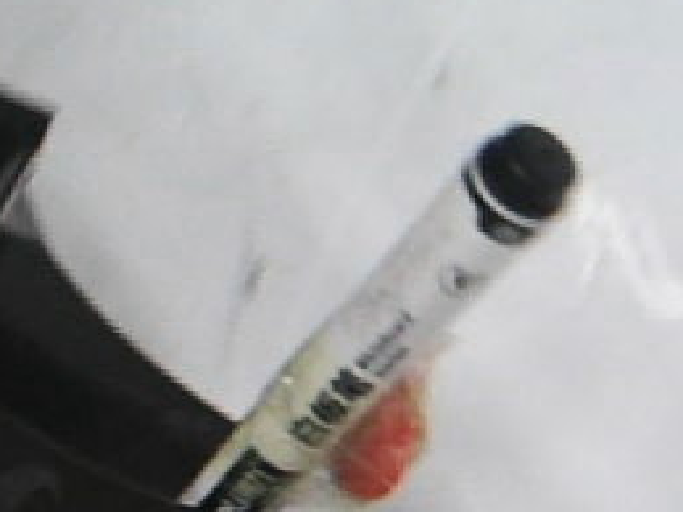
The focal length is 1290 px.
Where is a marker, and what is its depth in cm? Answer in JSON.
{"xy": [510, 186], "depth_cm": 17.1}
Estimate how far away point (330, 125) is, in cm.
35.7
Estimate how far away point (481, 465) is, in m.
0.294
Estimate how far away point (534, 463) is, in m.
0.287
